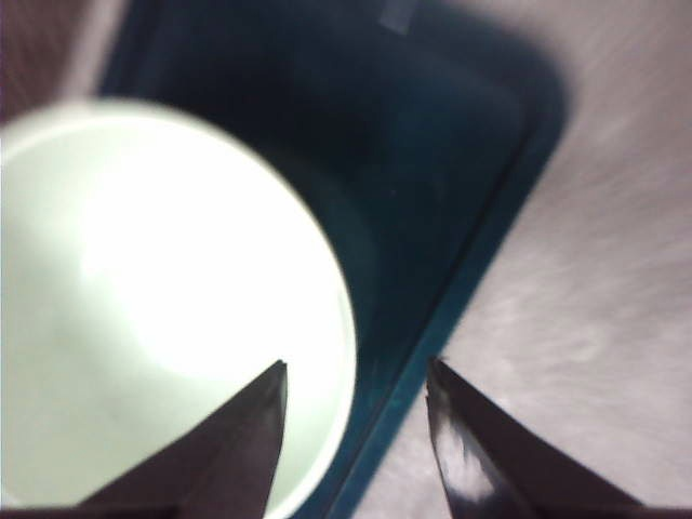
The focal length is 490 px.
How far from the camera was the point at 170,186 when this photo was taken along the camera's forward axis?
0.600 feet

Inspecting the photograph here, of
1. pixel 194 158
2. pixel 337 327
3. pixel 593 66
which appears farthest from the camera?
pixel 593 66

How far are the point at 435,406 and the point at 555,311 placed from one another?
0.107 m

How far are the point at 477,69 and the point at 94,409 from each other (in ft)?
0.622

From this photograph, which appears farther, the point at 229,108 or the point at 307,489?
the point at 229,108

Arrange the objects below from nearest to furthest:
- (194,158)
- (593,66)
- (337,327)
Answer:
(337,327), (194,158), (593,66)

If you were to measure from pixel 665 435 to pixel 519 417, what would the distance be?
5.9cm

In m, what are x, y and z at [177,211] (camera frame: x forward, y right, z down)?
(0.192, -0.069, -0.018)

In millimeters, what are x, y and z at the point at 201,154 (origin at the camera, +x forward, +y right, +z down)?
(145, -46, -31)

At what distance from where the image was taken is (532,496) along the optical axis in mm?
69

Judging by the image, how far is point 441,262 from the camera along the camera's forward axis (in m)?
0.192

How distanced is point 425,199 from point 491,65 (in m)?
0.054

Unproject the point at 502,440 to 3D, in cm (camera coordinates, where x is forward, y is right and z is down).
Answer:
(8.4, 2.5, 3.1)

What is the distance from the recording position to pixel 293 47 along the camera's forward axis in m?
0.185

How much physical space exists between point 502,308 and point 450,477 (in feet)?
0.346

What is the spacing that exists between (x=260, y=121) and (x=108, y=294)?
0.088m

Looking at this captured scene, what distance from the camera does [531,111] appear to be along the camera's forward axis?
180 millimetres

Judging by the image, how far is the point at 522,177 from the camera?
187 millimetres

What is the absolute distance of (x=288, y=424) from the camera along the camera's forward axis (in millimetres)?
178

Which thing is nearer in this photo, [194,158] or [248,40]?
[194,158]

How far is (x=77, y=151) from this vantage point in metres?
0.145

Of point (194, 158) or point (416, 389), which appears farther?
point (416, 389)

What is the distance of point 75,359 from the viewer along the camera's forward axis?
7.09 inches
